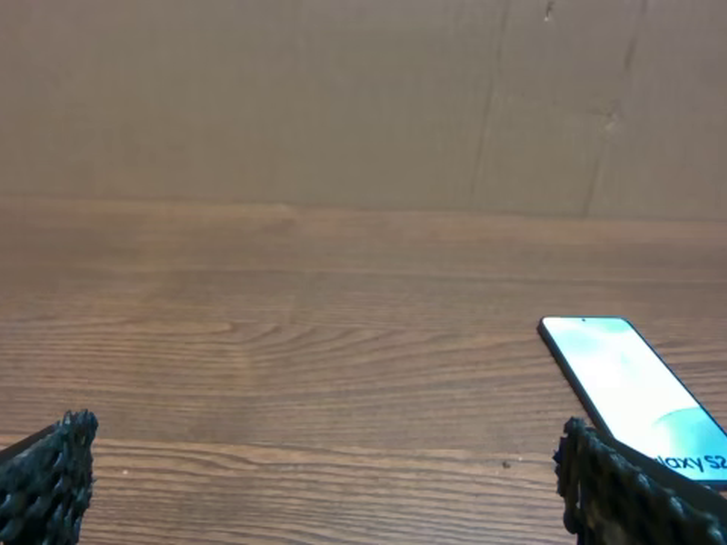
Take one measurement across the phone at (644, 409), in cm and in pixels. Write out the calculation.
Real size ≈ 15.5 cm
Edge pixels: (563, 316), (712, 486)
Size in pixels = √((712 − 563)² + (486 − 316)²) = 226 px
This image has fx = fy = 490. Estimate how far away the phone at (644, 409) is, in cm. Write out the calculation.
Distance = focal length × real size ÷ size in pixels = 490 × 15.5 ÷ 226 = 33.6 cm
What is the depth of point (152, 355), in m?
0.368
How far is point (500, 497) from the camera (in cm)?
27.3
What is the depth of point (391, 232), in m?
0.562
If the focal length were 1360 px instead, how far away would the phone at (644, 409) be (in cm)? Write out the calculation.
Distance = focal length × real size ÷ size in pixels = 1360 × 15.5 ÷ 226 = 93.3 cm
